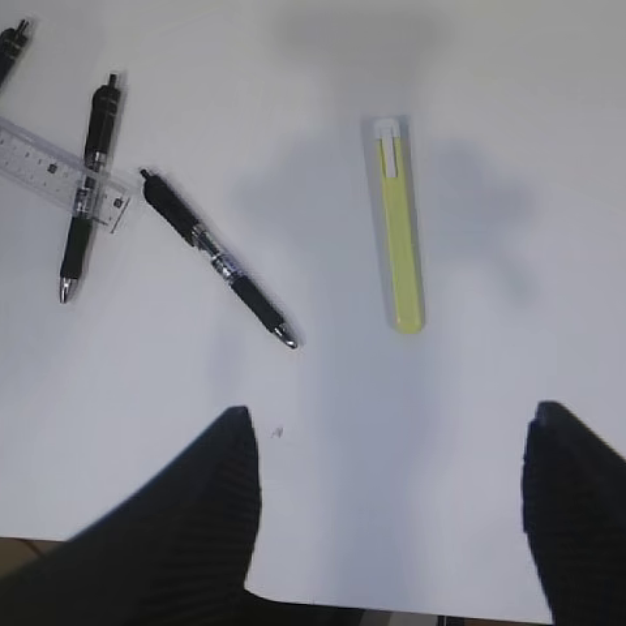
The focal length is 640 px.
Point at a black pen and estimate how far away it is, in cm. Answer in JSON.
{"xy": [159, 194], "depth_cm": 39.6}
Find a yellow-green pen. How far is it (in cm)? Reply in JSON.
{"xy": [387, 129], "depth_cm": 37.8}
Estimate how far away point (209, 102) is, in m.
0.41
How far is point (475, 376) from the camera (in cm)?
37.3
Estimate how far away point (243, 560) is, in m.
0.11
